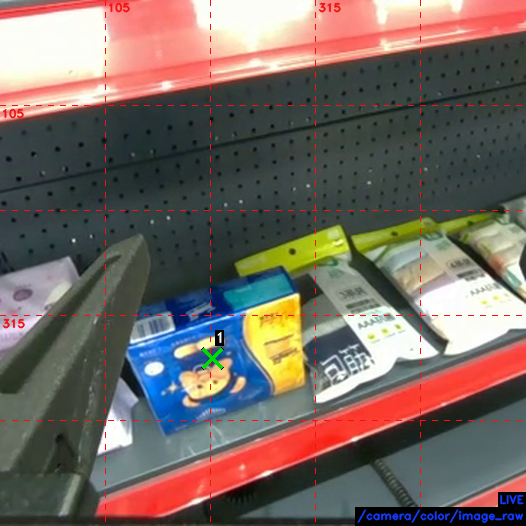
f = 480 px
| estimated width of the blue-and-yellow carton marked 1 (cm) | 15.7 |
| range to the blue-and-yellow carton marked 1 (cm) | 44.7 |
